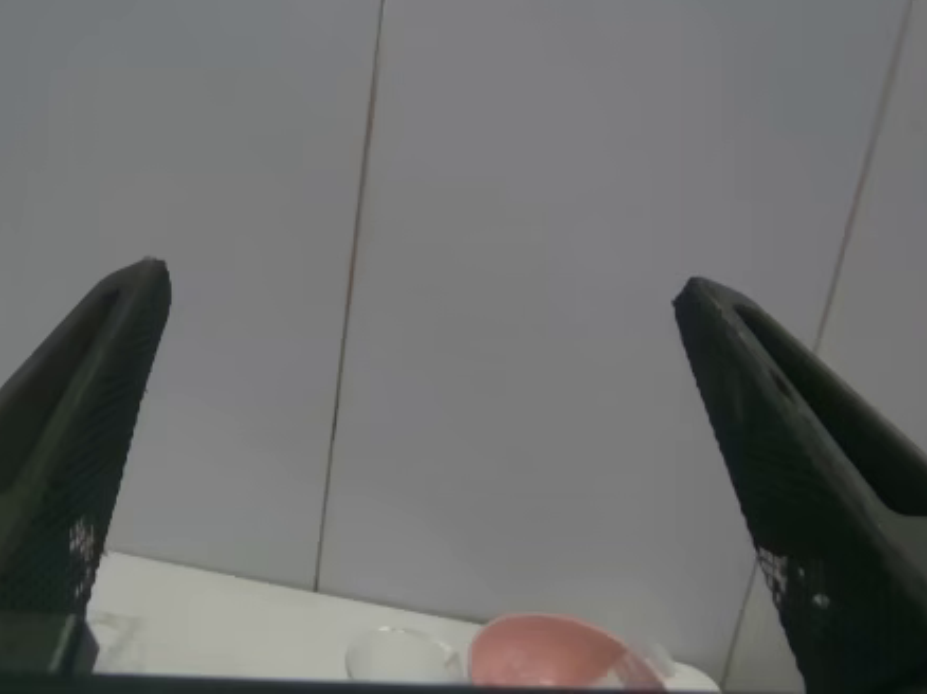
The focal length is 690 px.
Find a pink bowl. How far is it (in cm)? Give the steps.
Position in the image: (532, 650)
Endpoints: (470, 649), (629, 652)
Span in the image = √((629 - 470)² + (652 - 649)²) = 159 px
Physical span ≈ 13.2 cm
Distance = focal length · physical span / span in the image = 690 · 13.2 / 159 = 57.3 cm
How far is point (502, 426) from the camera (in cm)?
63.1
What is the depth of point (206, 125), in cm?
61.0
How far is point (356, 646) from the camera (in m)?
0.477
